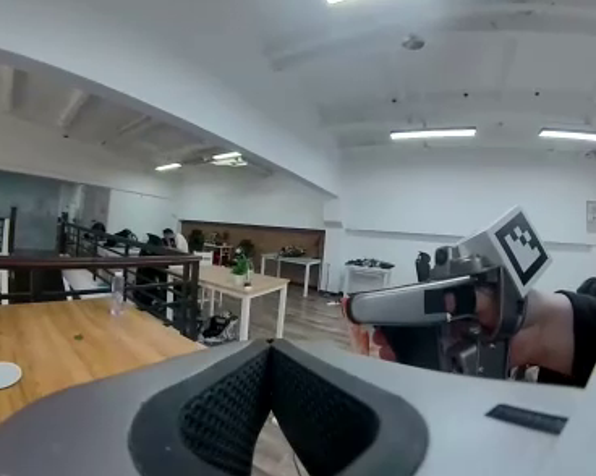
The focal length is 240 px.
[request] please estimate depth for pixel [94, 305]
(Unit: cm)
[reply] 108
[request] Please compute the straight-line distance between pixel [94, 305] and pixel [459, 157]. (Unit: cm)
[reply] 510
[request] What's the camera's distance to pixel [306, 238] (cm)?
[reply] 525
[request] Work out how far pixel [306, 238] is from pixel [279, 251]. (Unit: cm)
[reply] 72
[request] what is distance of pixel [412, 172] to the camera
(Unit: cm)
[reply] 413
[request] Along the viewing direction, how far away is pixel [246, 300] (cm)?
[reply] 201
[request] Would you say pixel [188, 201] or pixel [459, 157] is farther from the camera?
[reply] pixel [188, 201]
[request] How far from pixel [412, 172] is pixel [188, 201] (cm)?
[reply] 565
